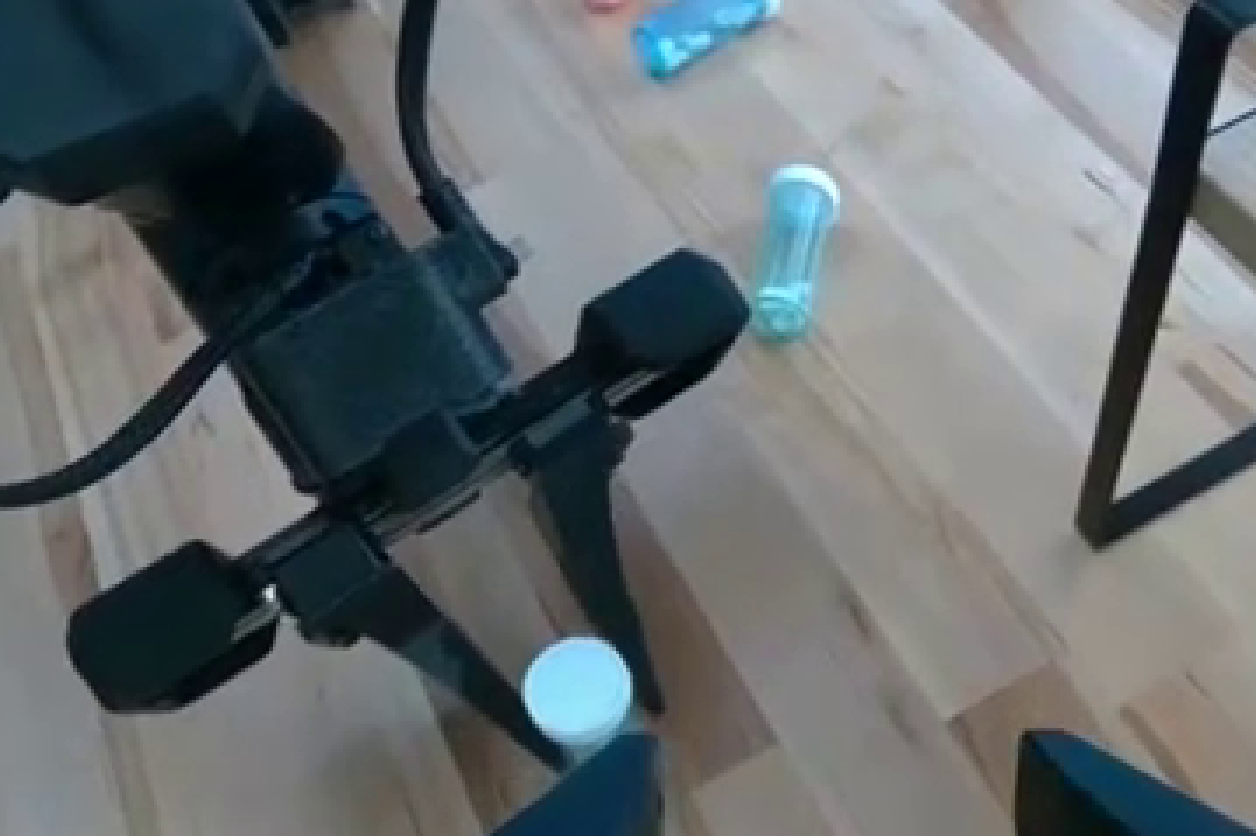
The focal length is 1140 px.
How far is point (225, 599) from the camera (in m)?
0.262
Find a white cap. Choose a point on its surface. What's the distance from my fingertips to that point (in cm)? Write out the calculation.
Where the fingertips would meet: pixel (862, 774), depth ≈ 10.9 cm
White cap: pixel (575, 687), depth ≈ 28.0 cm
Ahead = object depth - fingertip depth = 28.0 - 10.9 = 17.1 cm
Right of the fingertips ≈ -5.4 cm
Down from the fingertips ≈ 0.8 cm
Total distance = √(ahead² + right² + down²) = √(17.1² + (-5.4)² + 0.8²) = 18.0 cm
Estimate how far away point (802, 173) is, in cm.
41.0
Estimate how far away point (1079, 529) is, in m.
0.355
